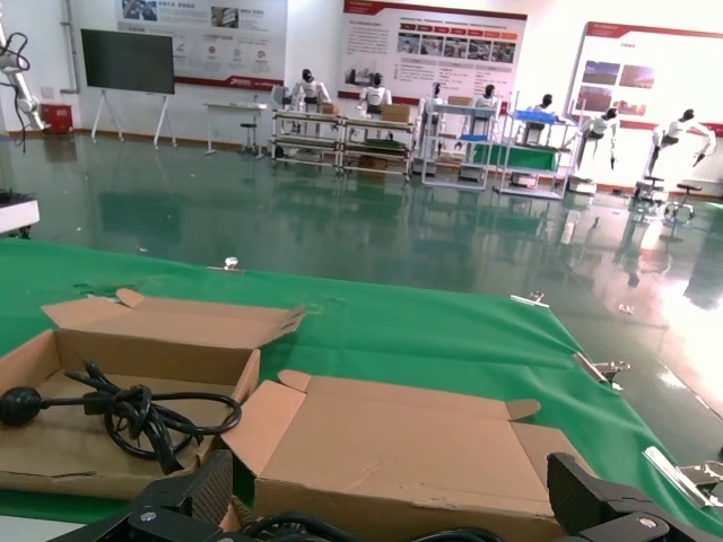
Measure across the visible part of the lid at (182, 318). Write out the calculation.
True size ~ 30.8 cm
Edges: (50, 305), (293, 330)
Size in pixels = sqrt((293 - 50)**2 + (330 - 305)**2) = 244 px
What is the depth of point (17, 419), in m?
0.406
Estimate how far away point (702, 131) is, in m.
5.613
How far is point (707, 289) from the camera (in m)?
3.333
